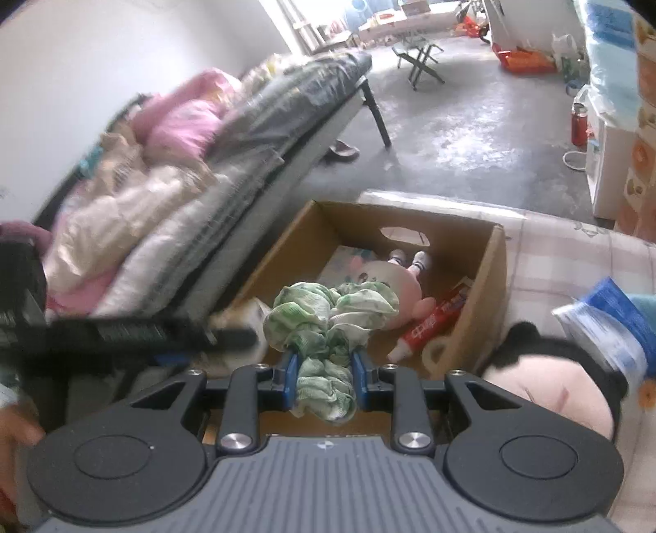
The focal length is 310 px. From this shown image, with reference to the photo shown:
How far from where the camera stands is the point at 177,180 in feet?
2.301

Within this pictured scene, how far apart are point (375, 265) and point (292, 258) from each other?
12.8 centimetres

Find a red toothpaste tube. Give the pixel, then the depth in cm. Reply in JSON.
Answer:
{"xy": [434, 323], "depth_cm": 33.9}

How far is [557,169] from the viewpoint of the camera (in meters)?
0.855

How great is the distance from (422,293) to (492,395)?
0.320m

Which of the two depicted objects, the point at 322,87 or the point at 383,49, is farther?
the point at 383,49

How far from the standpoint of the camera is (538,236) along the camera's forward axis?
13.58 inches

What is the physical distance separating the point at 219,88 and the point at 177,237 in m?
0.716

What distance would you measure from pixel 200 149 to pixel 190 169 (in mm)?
139

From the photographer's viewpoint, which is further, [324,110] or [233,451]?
[324,110]

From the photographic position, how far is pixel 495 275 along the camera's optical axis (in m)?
0.267

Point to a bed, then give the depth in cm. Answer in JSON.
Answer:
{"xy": [262, 119], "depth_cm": 76.9}

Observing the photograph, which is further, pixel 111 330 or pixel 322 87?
pixel 322 87

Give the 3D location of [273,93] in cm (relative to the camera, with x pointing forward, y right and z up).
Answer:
(83.3, -16.7, 59.0)

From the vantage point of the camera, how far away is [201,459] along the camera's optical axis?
52 mm

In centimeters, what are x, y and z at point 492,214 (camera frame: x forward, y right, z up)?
(40.4, 24.8, 9.8)

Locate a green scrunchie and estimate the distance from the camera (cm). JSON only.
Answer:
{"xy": [328, 320], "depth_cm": 14.0}

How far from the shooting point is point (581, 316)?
0.228 meters

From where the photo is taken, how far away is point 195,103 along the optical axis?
0.884m

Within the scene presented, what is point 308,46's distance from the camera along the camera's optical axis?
91.02 inches
